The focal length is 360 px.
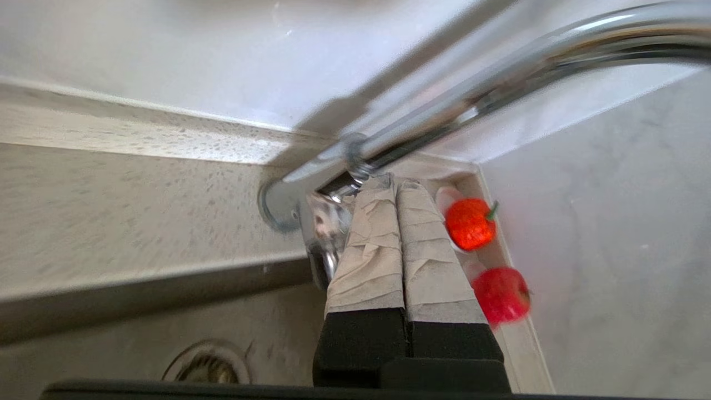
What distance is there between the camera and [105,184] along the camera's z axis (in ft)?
0.709

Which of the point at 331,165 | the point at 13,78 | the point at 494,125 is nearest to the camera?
the point at 13,78

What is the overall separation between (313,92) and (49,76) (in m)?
0.140

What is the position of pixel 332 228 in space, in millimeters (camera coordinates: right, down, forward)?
(-19, 18, 270)

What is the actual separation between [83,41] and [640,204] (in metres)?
0.550

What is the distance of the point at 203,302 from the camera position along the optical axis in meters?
0.435

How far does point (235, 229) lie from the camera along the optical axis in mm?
275

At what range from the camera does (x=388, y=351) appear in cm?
7.2

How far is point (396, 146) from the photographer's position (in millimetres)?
234

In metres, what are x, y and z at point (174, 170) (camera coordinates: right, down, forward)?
(-0.129, -0.024, 0.251)

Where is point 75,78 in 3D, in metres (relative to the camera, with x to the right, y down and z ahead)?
(-0.135, -0.061, 0.171)

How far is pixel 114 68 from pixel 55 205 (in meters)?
0.085

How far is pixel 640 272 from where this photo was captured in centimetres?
44.0

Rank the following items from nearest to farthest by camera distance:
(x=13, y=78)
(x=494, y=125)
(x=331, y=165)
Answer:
(x=13, y=78), (x=331, y=165), (x=494, y=125)

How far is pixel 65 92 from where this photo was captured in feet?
0.575

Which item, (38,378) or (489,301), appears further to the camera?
(489,301)

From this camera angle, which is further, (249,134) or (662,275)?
(662,275)

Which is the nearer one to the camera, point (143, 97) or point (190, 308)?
point (143, 97)

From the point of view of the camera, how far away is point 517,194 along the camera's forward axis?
20.77 inches

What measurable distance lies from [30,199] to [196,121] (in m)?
0.096

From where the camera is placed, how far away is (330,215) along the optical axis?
10.74 inches

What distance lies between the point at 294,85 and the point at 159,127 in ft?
0.286

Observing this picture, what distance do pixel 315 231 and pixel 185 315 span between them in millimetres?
253
